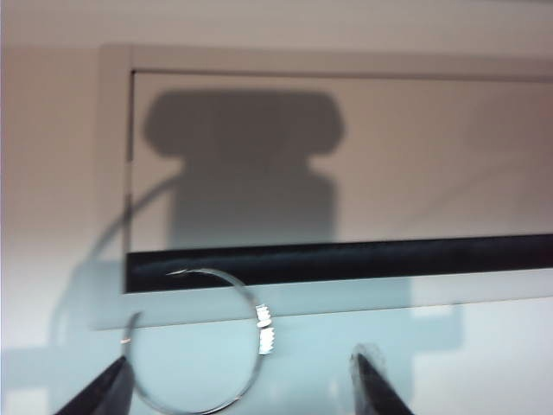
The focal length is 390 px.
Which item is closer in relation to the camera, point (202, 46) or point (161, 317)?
point (161, 317)

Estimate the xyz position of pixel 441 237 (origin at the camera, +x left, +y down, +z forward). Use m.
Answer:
(-0.075, 0.015, 0.185)

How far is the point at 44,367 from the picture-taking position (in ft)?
0.501

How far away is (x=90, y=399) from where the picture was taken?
78 millimetres

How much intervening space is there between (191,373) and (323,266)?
0.070 meters

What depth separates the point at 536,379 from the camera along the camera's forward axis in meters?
0.180

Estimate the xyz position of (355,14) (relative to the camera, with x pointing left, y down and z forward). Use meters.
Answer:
(-0.037, -0.096, 0.197)

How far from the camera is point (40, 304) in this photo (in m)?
0.156

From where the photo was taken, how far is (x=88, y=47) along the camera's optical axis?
0.579 feet

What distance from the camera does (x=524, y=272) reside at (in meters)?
0.187

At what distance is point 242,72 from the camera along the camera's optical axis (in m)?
0.185

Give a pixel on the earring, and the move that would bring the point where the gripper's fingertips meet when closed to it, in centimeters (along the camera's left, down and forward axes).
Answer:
[200,341], offset (2.4, 1.9, 6.7)

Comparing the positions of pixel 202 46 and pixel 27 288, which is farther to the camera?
pixel 202 46

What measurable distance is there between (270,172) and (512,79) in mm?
137

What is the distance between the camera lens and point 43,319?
15.6 centimetres

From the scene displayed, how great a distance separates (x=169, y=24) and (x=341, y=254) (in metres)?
0.132

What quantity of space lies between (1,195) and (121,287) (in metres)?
0.062
